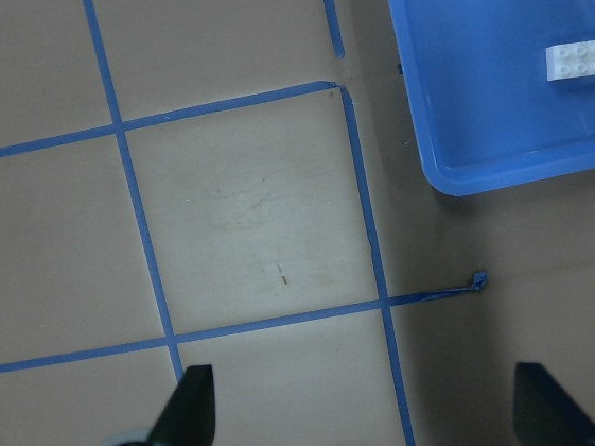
### How far to go forward till I'm level with the blue tray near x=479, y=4, in meters? No need to be exact.
approx. 0.35 m

### Relative to the gripper, how far over to the left or right is the blue tray, in meters? No need to be exact.
0.13 m right

